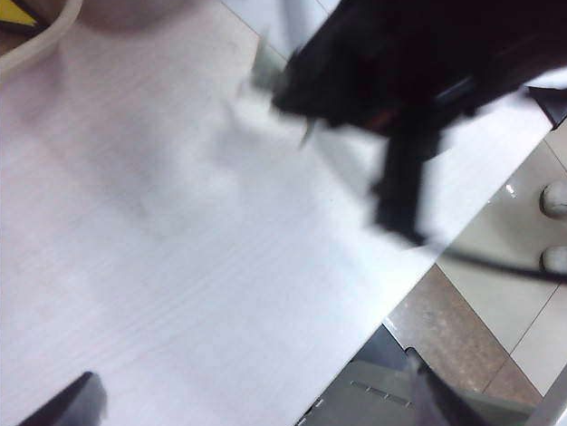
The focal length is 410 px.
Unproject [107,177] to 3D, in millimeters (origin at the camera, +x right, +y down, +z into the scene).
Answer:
(-97, -20, 230)

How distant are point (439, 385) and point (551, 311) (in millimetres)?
1454

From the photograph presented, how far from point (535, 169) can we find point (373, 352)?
0.865 meters

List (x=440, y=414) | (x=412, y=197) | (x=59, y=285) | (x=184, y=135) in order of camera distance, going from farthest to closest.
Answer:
(x=184, y=135) → (x=59, y=285) → (x=412, y=197) → (x=440, y=414)

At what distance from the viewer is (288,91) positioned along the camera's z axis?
200 millimetres

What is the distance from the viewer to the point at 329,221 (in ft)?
0.884

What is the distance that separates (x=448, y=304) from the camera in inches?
45.36

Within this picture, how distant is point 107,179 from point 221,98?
0.082 metres

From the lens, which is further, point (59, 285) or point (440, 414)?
point (59, 285)

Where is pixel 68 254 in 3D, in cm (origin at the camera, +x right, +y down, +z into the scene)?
(-11.3, 2.2, 22.0)

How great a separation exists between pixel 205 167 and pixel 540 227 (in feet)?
4.437

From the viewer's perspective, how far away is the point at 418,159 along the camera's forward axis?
0.137 metres

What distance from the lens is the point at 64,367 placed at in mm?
214

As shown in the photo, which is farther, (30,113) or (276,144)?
(276,144)

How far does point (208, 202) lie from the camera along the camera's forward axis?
246 millimetres

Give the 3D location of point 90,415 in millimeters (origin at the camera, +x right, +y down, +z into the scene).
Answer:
(-42, 44, 90)

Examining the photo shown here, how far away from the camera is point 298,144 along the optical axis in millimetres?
268

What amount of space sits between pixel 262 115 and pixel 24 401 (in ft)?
0.662

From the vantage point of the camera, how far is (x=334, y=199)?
0.273 meters

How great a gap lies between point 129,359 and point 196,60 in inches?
6.94

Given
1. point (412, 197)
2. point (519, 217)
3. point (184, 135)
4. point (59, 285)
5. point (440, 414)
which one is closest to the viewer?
point (440, 414)

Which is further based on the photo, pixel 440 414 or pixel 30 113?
pixel 30 113

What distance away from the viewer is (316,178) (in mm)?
270
